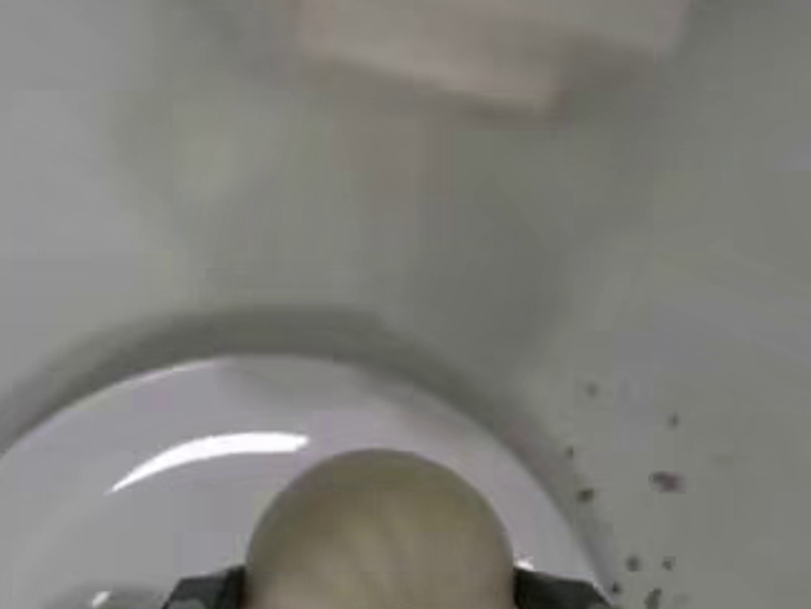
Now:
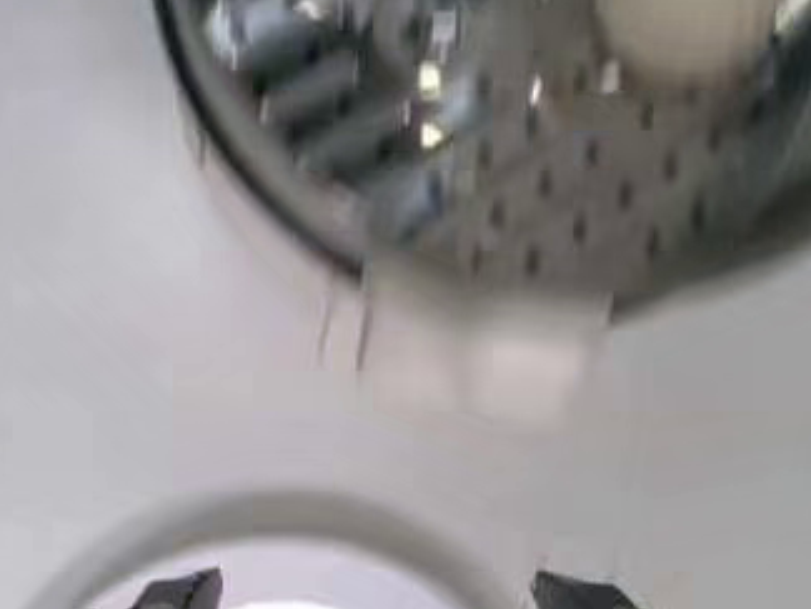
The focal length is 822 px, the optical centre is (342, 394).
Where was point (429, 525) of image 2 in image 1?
[450, 346]
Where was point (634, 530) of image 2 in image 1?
[705, 348]
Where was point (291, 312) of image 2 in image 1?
[265, 80]
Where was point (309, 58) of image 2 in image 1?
out of view
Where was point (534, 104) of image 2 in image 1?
out of view
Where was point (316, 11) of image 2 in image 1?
out of view
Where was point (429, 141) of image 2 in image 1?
out of view
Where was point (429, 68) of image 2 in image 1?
out of view
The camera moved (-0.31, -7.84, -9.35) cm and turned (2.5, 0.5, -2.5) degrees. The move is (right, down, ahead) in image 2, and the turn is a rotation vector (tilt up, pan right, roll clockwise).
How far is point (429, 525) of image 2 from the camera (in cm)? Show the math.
Same point in image 1: (450, 346)
Lens distortion: small
With the camera's turn undone = (450, 346) rotated by (-2.5, -0.5, 2.5) degrees = (444, 387)
Disparity in y = 387 - 525 = -138 px
Pixels from centre = 387 - 394 = -7 px
Depth = (focal length × move down - pixels from centre × move ahead) / disparity = (822 × (-7.84) - (-7) × (-9.35)) / (-138) = (-6444.48 - 65.45) / (-138) = -6509.93 / (-138) = 47.2 cm
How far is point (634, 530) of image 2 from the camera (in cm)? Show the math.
Same point in image 1: (705, 348)
Lens distortion: small
With the camera's turn undone = (705, 348) rotated by (-2.5, -0.5, 2.5) degrees = (697, 400)
Disparity in y = 400 - 530 = -130 px
Pixels from centre = 400 - 394 = 6 px
Depth = (focal length × move down - pixels from centre × move ahead) / disparity = (822 × (-7.84) - 6 × (-9.35)) / (-130) = (-6444.48 - (-56.1)) / (-130) = -6388.38 / (-130) = 49.1 cm
